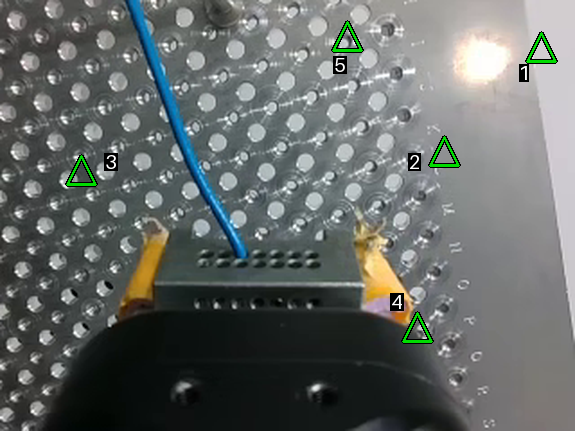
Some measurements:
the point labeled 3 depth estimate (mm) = 273
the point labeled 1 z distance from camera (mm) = 261
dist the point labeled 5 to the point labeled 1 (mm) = 91
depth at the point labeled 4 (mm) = 283
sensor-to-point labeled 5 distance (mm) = 255
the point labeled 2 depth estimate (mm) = 264
